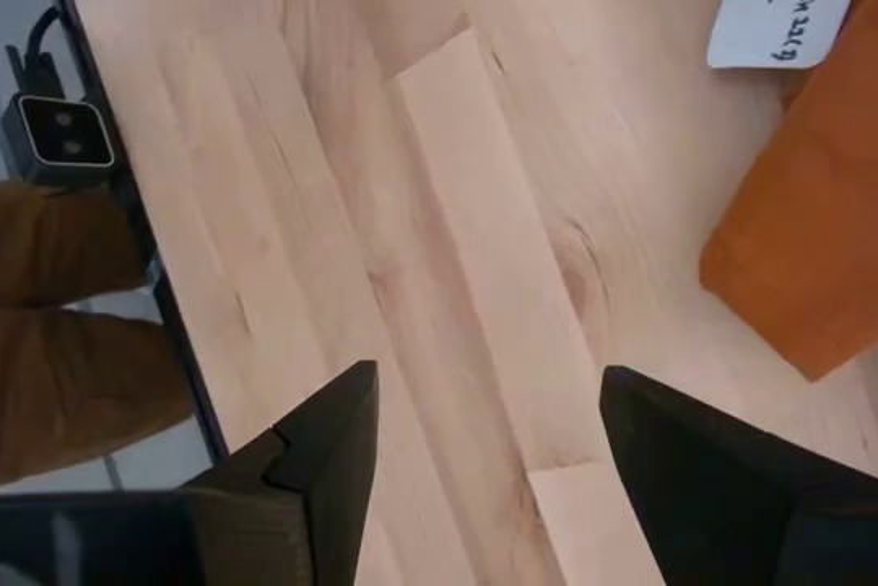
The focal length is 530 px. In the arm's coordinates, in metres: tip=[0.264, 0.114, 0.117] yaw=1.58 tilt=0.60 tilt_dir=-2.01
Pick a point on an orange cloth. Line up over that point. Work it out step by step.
Orange cloth: pixel (831, 254)
Where the gripper would land: (617, 316)
Error right in the picture ≈ 0.065 m
Error up in the picture ≈ 0.025 m
Picture right, in the arm's axes = (cos(yaw), sin(yaw)) = (cos(1.58), sin(1.58)) = (-0.009, 1.000)
Picture up, in the arm's axes = (-sin(yaw), cos(yaw)) = (-1.000, -0.009)
Move = error right · picture right + error up · picture up = 0.065 · (-0.009, 1.000) + 0.025 · (-1.000, -0.009) = (-0.026, 0.065) m
New position = tip + move = (0.264, 0.114) + (-0.026, 0.065) = (0.238, 0.179) m
Length of the move = √((-0.026)² + 0.065²) = 0.070 m
Lined up to begin with (within 0.02 m)? 0.070 ≥ 0.02, so no
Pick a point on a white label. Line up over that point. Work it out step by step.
White label: pixel (773, 33)
Where the gripper would land: (617, 316)
Error right in the picture ≈ 0.048 m
Error up in the picture ≈ 0.094 m
Picture right, in the arm's axes = (cos(yaw), sin(yaw)) = (cos(1.58), sin(1.58)) = (-0.009, 1.000)
Picture up, in the arm's axes = (-sin(yaw), cos(yaw)) = (-1.000, -0.009)
Move = error right · picture right + error up · picture up = 0.048 · (-0.009, 1.000) + 0.094 · (-1.000, -0.009) = (-0.094, 0.047) m
New position = tip + move = (0.264, 0.114) + (-0.094, 0.047) = (0.170, 0.161) m
Length of the move = √((-0.094)² + 0.047²) = 0.105 m
Lined up to begin with (within 0.02 m)? 0.105 ≥ 0.02, so no
